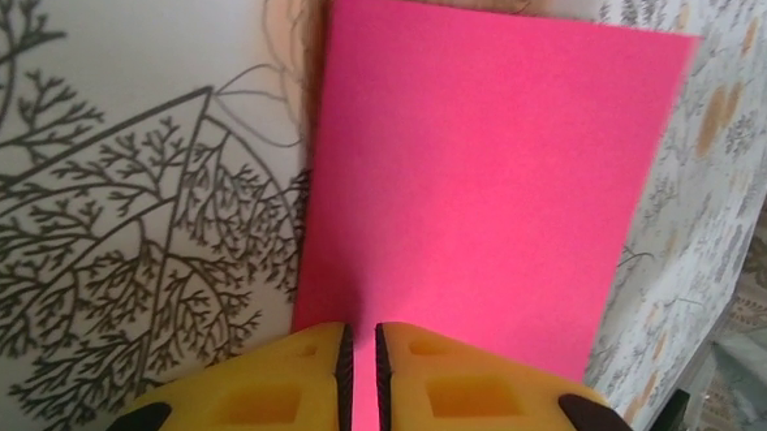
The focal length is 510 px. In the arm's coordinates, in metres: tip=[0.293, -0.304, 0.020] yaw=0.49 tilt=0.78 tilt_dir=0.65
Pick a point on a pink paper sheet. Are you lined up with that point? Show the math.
Pink paper sheet: pixel (487, 141)
Spot straight below the gripper: (359, 340)
Offset right in the image ≈ 0.026 m
Offset up in the image ≈ 0.035 m
Image right, in the arm's axes = (cos(yaw), sin(yaw)) = (cos(0.49), sin(0.49)) = (0.882, 0.471)
Image up, in the arm's axes = (-sin(yaw), cos(yaw)) = (-0.471, 0.882)
Move = offset right × image right + offset up × image up = 0.026 × (0.882, 0.471) + 0.035 × (-0.471, 0.882) = (0.006, 0.043) m
Target = tip + move = (0.293, -0.304) + (0.006, 0.043) = (0.299, -0.261) m
Distance to move = √(0.006² + 0.043²) = 0.043 m
Lined up (within 0.02 m)? 0.043 ≥ 0.02, so no
